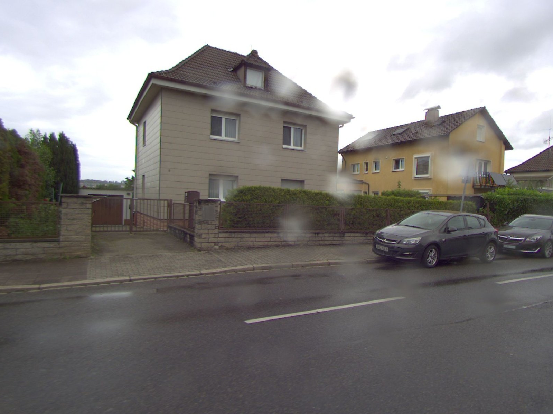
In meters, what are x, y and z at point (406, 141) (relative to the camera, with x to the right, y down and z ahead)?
(11.06, -5.33, 28.56)

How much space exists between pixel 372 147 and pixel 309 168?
51.9 feet

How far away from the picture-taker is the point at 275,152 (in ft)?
57.3

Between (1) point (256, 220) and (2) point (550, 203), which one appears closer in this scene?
(1) point (256, 220)

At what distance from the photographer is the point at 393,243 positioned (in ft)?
30.3

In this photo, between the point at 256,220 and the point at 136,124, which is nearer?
the point at 256,220

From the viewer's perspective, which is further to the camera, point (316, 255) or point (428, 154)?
point (428, 154)

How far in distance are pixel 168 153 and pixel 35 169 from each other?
16.0ft

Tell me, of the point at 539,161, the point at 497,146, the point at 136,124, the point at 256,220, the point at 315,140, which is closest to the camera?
the point at 256,220

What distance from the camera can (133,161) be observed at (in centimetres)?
2135

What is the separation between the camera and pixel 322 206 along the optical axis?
40.9 feet

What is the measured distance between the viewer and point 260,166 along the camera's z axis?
17.1 meters

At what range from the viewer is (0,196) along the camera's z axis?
25.7 ft

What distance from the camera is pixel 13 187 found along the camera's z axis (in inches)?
349

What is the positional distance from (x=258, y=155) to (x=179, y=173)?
4010 millimetres

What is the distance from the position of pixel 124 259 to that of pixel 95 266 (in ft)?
2.84

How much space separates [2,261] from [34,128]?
24153 mm

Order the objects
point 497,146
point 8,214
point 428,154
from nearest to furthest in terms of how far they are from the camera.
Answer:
1. point 8,214
2. point 428,154
3. point 497,146

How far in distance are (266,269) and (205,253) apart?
2091 millimetres

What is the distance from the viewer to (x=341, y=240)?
12.2 m

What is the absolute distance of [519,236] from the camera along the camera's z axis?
12003 mm

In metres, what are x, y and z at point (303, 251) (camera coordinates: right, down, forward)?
(0.80, 1.27, 10.11)

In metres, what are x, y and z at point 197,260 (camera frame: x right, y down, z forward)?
(-1.91, 1.26, 8.31)
